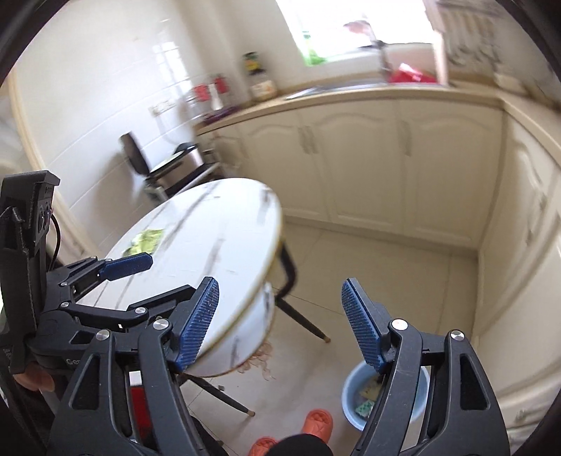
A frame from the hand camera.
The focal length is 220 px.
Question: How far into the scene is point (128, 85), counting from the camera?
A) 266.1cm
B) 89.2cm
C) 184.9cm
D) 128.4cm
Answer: B)

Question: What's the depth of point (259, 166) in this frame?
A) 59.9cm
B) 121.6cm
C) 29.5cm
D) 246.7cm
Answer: B)

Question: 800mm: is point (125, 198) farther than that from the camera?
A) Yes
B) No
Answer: A)

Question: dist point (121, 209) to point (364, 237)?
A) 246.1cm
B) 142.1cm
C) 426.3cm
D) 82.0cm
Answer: B)

